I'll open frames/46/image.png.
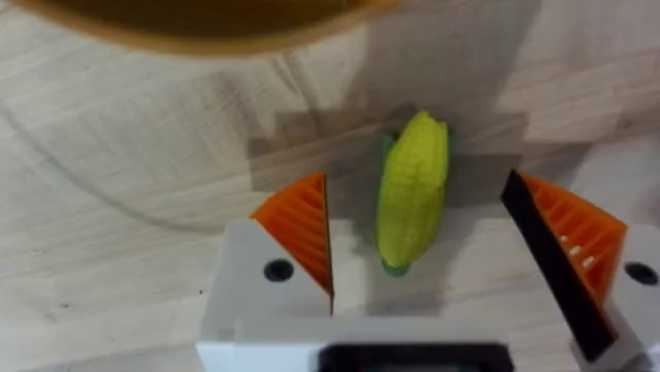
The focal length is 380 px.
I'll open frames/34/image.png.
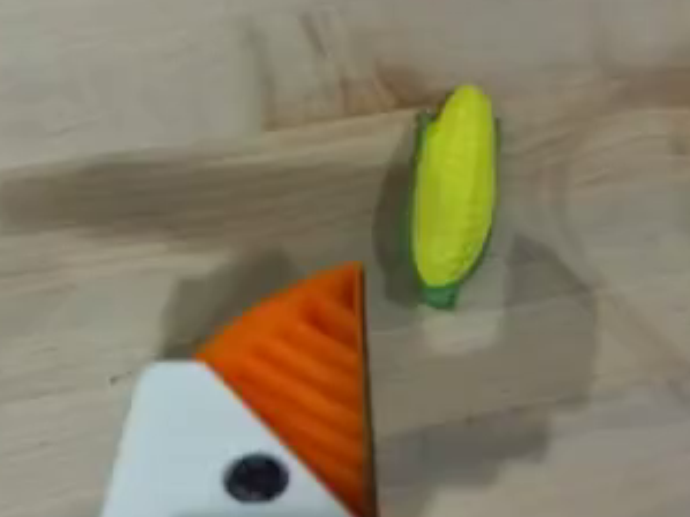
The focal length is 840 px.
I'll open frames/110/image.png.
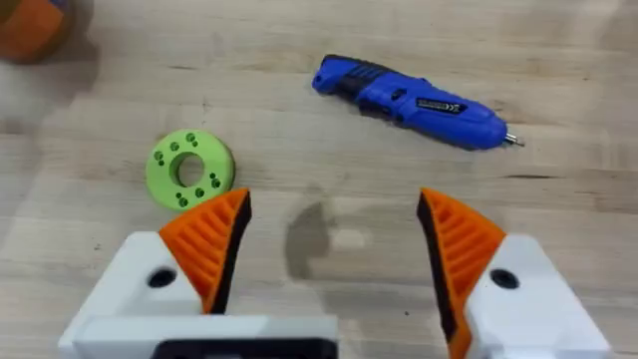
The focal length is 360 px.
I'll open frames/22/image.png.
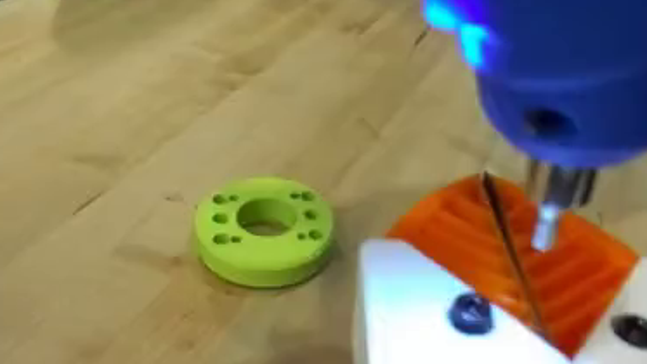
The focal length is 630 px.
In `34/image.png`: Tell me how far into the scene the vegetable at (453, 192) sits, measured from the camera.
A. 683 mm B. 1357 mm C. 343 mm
C
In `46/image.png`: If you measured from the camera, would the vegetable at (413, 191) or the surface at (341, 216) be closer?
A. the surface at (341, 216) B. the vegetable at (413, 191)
B
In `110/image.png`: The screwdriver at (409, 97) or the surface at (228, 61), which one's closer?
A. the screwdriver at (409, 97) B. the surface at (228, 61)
A
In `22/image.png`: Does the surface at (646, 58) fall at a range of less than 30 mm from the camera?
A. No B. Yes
A
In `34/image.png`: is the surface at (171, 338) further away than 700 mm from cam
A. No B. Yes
A
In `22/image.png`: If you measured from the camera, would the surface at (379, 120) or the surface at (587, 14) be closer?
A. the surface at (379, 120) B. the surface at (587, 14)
B
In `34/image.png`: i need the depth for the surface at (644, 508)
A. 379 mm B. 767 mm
A
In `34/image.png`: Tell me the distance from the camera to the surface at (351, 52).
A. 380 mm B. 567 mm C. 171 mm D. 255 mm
A
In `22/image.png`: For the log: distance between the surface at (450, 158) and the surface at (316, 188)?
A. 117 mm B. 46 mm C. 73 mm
A
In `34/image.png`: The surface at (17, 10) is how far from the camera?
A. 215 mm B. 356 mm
B
